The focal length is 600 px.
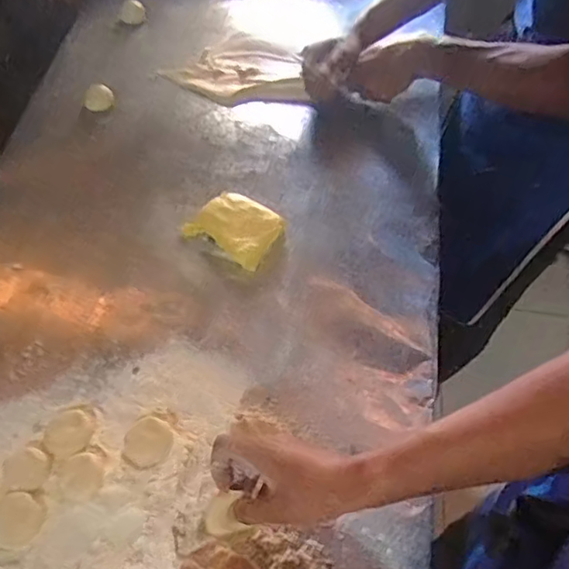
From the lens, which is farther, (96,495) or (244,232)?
(244,232)

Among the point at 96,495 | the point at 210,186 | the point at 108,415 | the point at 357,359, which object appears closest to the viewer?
the point at 96,495

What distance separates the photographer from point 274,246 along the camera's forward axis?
78.9cm

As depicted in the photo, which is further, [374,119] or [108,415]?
[374,119]

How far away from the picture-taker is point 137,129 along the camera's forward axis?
879mm

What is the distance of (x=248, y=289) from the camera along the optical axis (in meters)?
0.77

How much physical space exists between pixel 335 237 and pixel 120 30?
0.54 meters

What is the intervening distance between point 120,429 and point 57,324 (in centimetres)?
17.0

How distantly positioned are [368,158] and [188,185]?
0.26m

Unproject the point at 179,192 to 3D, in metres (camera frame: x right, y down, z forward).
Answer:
(-0.149, -0.129, 0.850)

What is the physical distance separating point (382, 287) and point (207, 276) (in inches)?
9.00

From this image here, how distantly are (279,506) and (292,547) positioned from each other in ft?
0.33

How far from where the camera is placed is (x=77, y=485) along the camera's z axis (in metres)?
0.58

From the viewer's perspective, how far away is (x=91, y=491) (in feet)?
1.91

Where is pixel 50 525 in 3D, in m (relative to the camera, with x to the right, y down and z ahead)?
(-0.236, 0.242, 0.568)

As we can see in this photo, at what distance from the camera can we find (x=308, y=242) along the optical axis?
80.5 cm

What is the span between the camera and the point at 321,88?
0.93 m

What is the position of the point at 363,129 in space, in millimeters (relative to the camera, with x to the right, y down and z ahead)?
(119, -234, 944)

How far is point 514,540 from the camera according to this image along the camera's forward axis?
495 millimetres

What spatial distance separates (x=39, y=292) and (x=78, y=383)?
0.15m

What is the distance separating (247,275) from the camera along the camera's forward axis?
0.78m

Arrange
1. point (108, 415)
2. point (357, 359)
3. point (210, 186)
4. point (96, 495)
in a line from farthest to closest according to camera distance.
point (210, 186) → point (357, 359) → point (108, 415) → point (96, 495)
